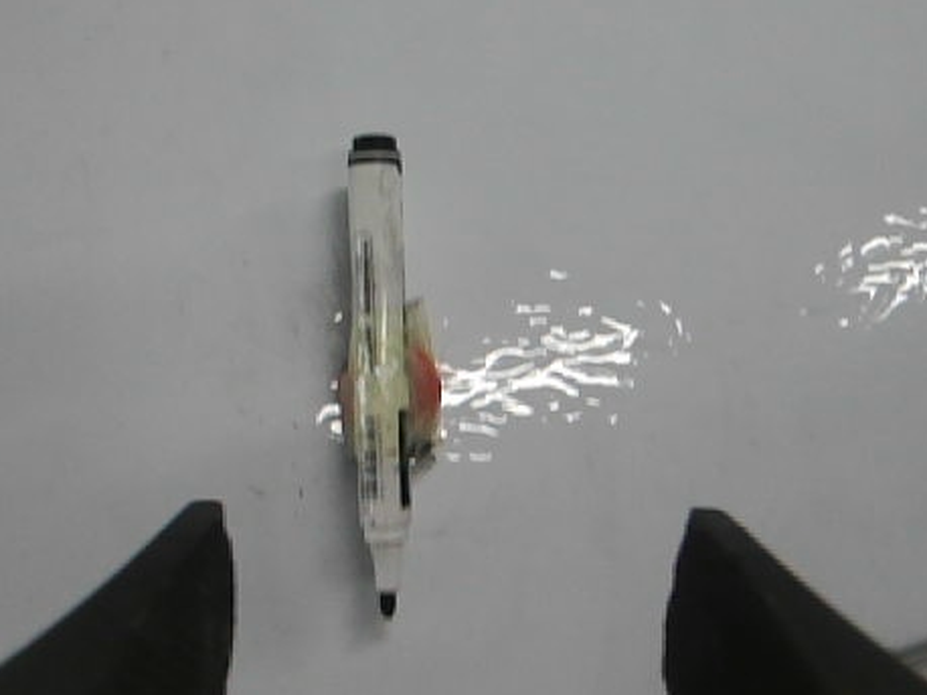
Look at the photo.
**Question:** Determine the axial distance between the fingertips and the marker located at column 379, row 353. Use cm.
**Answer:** Roughly 15.0 cm ahead of the tips.

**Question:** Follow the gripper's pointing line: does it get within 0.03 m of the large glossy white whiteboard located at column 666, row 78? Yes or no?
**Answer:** no

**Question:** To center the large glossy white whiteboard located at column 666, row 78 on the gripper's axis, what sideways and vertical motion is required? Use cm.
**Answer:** It's 6.9 cm to the right and 2.5 cm up in the gripper's frame.

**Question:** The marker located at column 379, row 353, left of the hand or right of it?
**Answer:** Hmm, left.

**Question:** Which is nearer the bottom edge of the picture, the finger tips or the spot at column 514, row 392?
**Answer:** The finger tips are closer to the bottom edge than the spot at column 514, row 392.

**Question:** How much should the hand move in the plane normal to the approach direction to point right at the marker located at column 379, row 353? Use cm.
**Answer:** The alignment correction needed for the marker located at column 379, row 353 in the gripper frame is 1.8 cm to the left and 3.8 cm down.

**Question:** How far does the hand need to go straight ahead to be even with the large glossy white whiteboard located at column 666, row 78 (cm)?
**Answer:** 21.7 cm along the approach axis.

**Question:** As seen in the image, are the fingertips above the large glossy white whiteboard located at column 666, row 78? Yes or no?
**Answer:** No.

